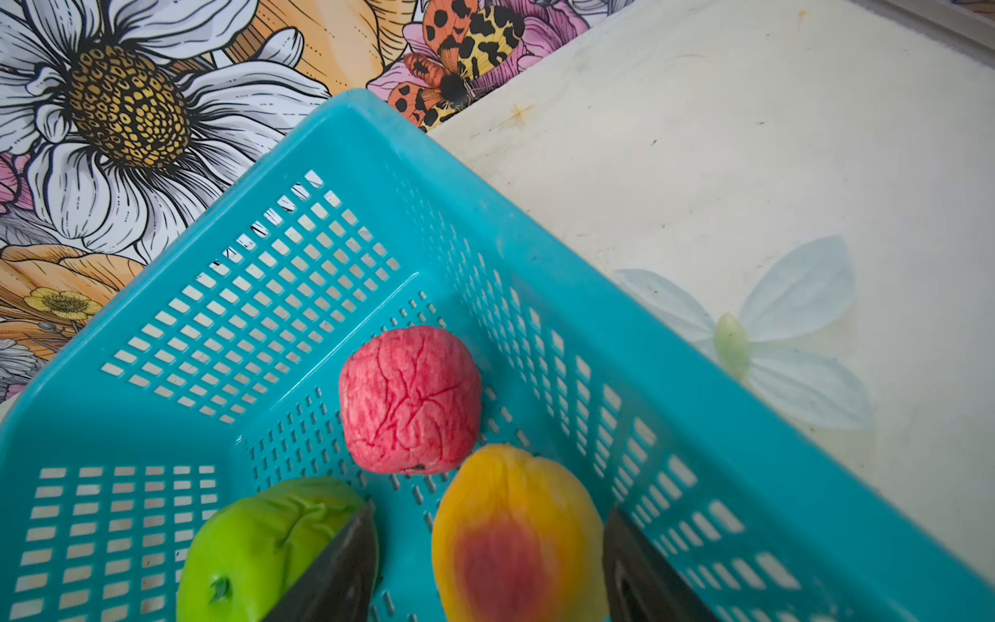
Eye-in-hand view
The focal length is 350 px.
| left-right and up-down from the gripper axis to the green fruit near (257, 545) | Left 9.1 centimetres / down 4.4 centimetres. |
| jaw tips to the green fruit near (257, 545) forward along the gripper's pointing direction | 2.2 centimetres. |
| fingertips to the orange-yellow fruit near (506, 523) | 1.0 centimetres. |
